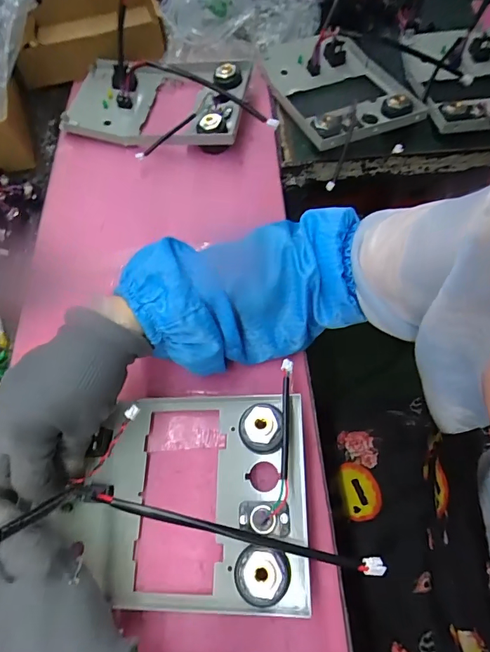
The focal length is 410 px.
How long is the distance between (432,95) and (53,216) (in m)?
0.502

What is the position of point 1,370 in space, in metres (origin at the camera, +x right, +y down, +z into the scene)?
(-0.235, 0.043, 0.391)

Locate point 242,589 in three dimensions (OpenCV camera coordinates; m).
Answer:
(-0.002, 0.180, 0.278)

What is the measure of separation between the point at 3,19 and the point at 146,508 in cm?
50.1

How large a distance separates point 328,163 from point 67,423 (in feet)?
1.403

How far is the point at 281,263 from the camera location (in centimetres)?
33.9

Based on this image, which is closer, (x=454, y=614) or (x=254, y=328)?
(x=254, y=328)

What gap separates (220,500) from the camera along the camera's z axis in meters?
0.312

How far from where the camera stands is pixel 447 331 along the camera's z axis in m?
0.298

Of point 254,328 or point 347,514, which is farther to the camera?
point 347,514

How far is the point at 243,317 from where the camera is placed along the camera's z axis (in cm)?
35.1

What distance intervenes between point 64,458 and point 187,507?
0.336ft

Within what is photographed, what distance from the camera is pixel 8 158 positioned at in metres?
0.486

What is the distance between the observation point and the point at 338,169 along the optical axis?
1.704 feet

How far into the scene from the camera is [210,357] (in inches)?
12.73

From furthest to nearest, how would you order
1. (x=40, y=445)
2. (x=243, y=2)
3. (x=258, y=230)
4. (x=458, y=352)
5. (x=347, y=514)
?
(x=243, y=2)
(x=347, y=514)
(x=258, y=230)
(x=458, y=352)
(x=40, y=445)

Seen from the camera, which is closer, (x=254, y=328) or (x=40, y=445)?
(x=40, y=445)

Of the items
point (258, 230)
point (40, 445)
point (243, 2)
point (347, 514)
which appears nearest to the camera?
point (40, 445)

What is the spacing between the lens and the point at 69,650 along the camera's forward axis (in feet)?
0.726

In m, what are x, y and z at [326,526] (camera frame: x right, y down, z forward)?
(0.067, 0.166, 0.336)

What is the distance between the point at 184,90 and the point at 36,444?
51.4cm

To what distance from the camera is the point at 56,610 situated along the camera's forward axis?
0.229m

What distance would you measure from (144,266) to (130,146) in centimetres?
29.3
